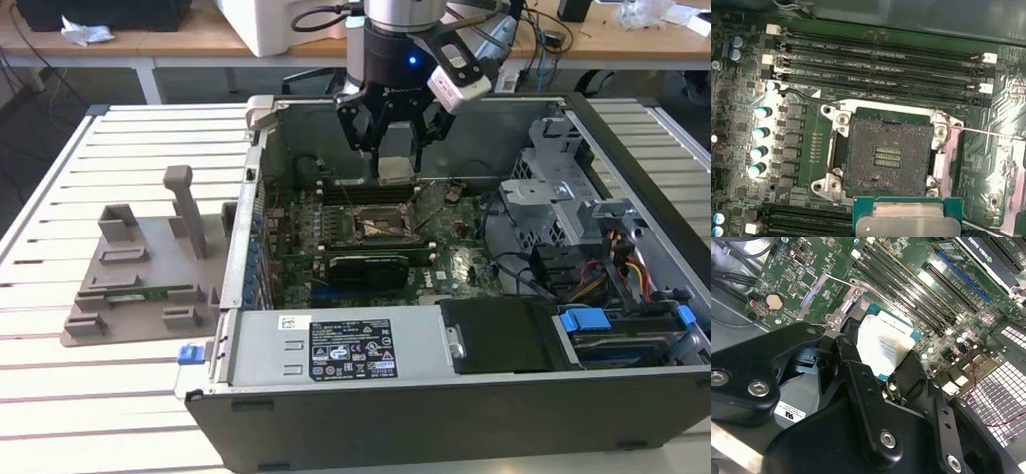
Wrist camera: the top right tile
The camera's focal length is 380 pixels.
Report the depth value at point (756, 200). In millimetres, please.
Estimated at 276 millimetres.
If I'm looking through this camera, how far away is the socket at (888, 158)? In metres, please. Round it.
The socket at (888, 158) sits about 0.27 metres away.
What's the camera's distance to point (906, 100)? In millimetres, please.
Its depth is about 268 millimetres.
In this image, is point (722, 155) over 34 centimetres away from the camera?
No
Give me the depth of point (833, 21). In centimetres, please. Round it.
Somewhere near 27 centimetres.
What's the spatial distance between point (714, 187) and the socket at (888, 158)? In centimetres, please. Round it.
They're about 12 centimetres apart.
